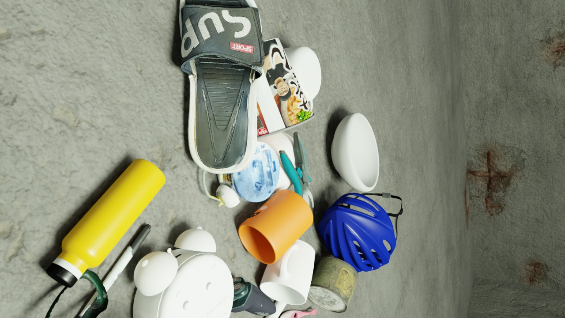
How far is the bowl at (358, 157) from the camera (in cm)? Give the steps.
Edges: (350, 114), (365, 192)
Actual size across the view ~ 17.9 cm
Size in the image = sqrt((365 - 350)**2 + (192 - 114)**2) = 79 px
Focal length ~ 410 px
Depth = focal length * actual size / size in the image = 410 * 17.9 / 79 = 92.9 cm
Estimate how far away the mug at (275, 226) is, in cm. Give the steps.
Edges: (249, 253), (303, 198)
Actual size across the view ~ 12.5 cm
Size in the image = sqrt((303 - 249)**2 + (253 - 198)**2) = 77 px
Depth = focal length * actual size / size in the image = 410 * 12.5 / 77 = 66.6 cm
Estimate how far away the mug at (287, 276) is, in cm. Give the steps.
Edges: (300, 240), (280, 301)
Actual size across the view ~ 11.0 cm
Size in the image = sqrt((300 - 280)**2 + (301 - 240)**2) = 64 px
Depth = focal length * actual size / size in the image = 410 * 11.0 / 64 = 70.5 cm
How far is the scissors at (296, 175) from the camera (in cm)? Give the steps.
Edges: (295, 132), (312, 209)
Actual size across the view ~ 13.1 cm
Size in the image = sqrt((312 - 295)**2 + (209 - 132)**2) = 79 px
Depth = focal length * actual size / size in the image = 410 * 13.1 / 79 = 68.0 cm
